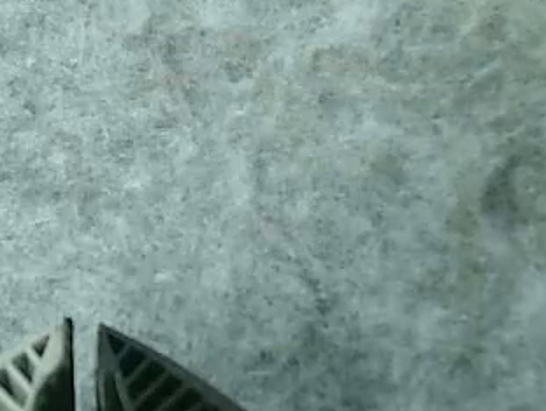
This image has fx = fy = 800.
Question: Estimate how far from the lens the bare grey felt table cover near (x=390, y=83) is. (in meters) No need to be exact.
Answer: About 0.16 m.

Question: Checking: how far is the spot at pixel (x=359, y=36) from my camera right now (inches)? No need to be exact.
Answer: About 6 in.

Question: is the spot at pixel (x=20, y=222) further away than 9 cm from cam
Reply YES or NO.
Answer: YES.

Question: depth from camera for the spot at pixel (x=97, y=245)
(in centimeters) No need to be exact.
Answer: About 15 cm.

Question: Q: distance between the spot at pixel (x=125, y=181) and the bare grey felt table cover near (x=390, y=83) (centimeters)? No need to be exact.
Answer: About 5 cm.

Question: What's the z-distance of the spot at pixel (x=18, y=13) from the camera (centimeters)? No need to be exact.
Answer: About 15 cm.

